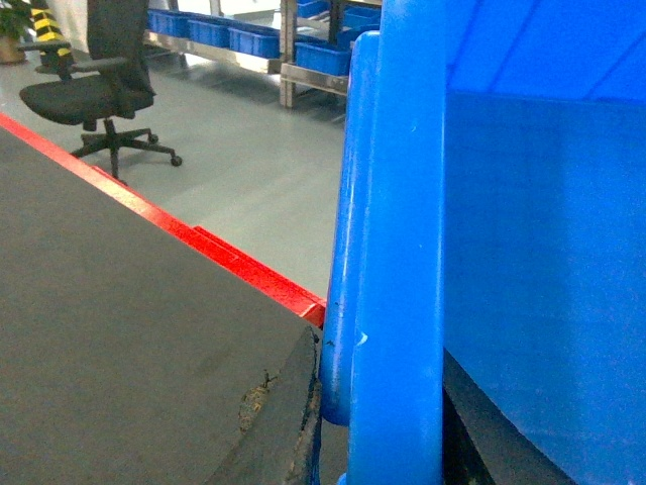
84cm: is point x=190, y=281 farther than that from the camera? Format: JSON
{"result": false}
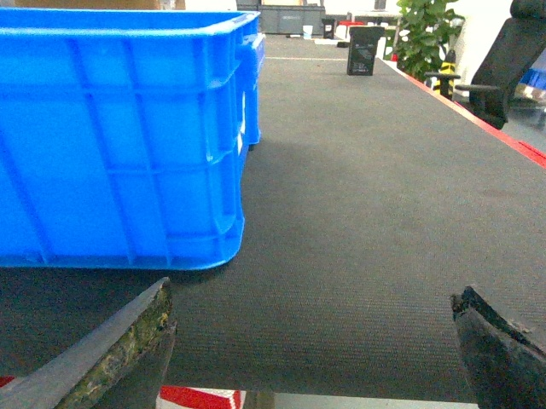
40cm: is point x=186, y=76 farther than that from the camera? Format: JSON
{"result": false}
